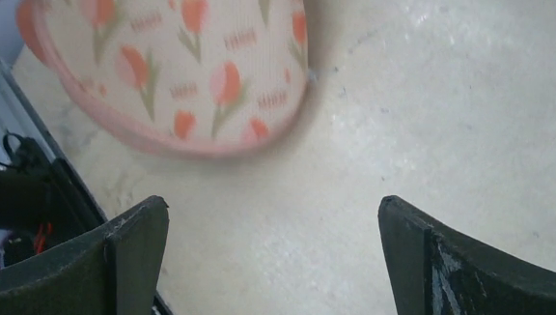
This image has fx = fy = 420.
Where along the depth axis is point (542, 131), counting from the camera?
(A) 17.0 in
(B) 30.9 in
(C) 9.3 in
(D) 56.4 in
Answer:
C
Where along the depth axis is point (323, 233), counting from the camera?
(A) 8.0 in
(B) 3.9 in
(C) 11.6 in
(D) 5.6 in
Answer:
C
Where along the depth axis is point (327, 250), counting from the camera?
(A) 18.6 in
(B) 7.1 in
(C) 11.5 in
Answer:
C
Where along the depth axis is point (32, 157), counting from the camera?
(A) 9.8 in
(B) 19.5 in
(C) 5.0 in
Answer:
B
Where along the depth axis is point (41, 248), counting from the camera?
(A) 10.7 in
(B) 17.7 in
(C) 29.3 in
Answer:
B
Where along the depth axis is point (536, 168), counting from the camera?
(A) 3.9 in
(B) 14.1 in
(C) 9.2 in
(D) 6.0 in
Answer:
C
